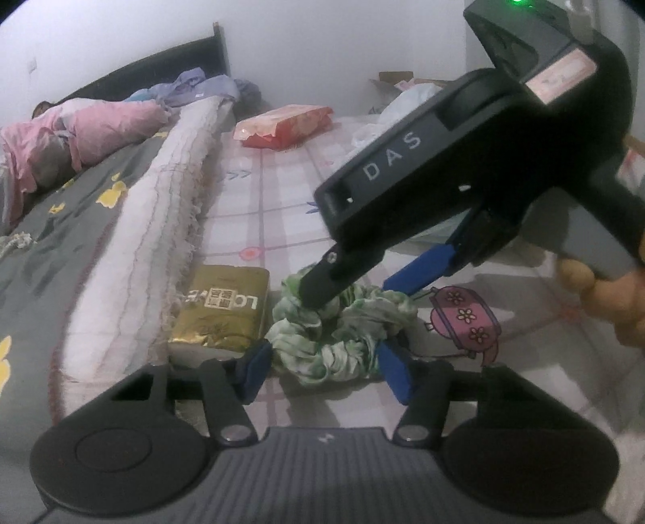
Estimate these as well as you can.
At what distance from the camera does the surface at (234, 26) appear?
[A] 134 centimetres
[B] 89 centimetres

A

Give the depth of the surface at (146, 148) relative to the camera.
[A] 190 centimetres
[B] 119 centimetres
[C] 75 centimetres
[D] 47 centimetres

D

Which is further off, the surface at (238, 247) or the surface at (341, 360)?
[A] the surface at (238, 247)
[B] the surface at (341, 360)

A

